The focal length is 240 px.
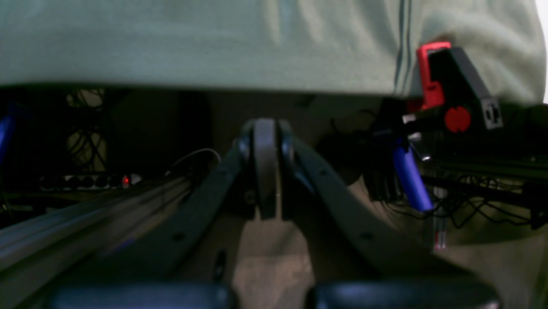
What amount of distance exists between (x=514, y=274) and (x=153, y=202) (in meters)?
1.660

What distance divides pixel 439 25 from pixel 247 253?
3.139 ft

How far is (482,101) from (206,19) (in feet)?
0.738

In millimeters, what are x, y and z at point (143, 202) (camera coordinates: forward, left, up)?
(398, 223, -80)

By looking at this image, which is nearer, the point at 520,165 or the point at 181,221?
the point at 181,221

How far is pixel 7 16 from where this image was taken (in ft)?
0.555

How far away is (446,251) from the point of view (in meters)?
1.060

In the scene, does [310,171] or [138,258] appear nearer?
[138,258]

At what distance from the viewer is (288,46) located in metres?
0.202

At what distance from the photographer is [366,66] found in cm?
21.2

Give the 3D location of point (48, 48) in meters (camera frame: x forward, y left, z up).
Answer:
(0.175, 0.171, 0.080)

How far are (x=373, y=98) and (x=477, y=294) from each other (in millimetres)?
219

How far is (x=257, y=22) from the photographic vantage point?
0.649ft

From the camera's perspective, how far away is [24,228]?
211 millimetres

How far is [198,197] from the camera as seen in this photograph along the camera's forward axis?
73 millimetres

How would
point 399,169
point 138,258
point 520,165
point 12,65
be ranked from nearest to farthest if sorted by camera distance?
point 138,258, point 12,65, point 399,169, point 520,165

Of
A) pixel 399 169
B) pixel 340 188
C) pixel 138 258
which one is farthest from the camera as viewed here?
pixel 399 169

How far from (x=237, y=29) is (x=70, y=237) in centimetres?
25.9

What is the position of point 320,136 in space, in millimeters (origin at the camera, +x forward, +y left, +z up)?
(998, -195, 80)

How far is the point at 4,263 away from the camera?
167mm

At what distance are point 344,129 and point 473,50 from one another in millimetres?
797

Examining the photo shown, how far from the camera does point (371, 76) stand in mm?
213

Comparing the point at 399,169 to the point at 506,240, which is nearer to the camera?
the point at 399,169
